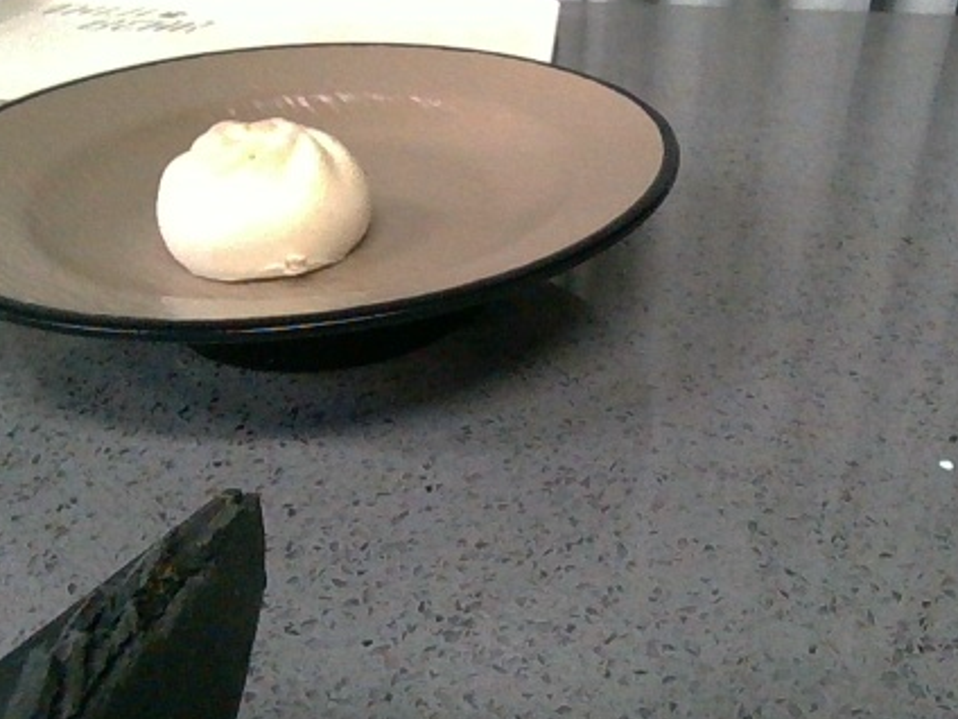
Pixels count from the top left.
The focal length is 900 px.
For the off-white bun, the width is 57 millimeters.
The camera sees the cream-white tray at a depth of 571 millimeters.
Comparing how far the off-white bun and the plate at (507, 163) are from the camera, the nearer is the off-white bun.
